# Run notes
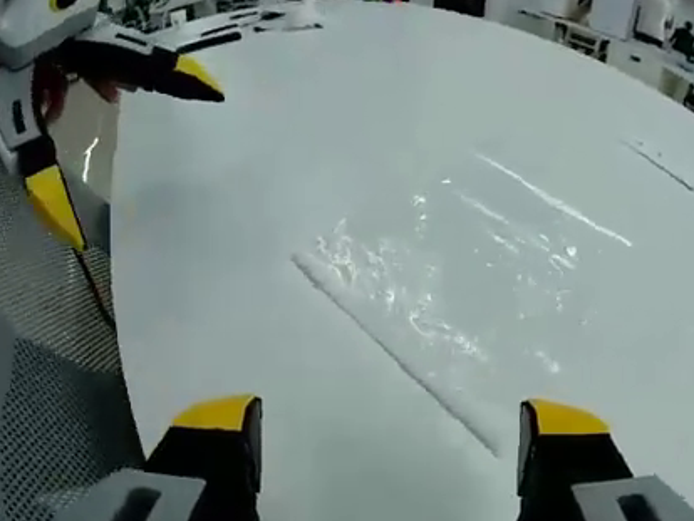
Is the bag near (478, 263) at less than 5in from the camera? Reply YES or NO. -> NO
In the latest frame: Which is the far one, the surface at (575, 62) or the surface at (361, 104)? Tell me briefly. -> Looks like the surface at (575, 62).
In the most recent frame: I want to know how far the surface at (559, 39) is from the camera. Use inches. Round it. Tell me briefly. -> About 74in.
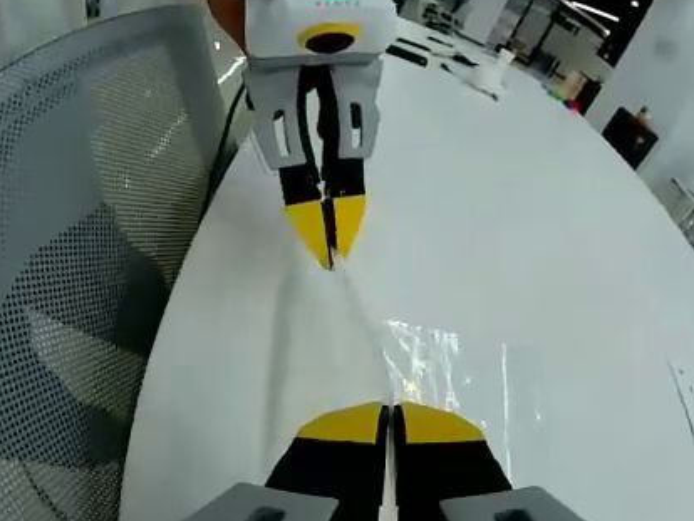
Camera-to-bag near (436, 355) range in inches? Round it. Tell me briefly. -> 10in or so.
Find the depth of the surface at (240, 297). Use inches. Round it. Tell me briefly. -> About 9in.
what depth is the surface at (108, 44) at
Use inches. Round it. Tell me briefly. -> Looks like 7in.
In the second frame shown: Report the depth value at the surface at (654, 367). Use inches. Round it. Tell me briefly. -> Estimated at 12in.
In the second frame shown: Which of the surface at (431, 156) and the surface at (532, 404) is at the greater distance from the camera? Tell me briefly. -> Probably the surface at (431, 156).
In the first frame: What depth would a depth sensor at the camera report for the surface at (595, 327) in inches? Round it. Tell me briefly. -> I'd say 7in.
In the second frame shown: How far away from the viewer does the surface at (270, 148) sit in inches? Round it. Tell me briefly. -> It's roughly 8in from the lens.
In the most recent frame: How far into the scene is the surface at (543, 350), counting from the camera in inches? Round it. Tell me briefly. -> That's 11in.
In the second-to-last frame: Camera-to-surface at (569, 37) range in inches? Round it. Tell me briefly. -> 72in.
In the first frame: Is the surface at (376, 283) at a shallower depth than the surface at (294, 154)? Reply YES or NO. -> YES
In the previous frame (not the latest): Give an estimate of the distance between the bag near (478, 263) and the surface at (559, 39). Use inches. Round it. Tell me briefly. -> Straight line: 108in.
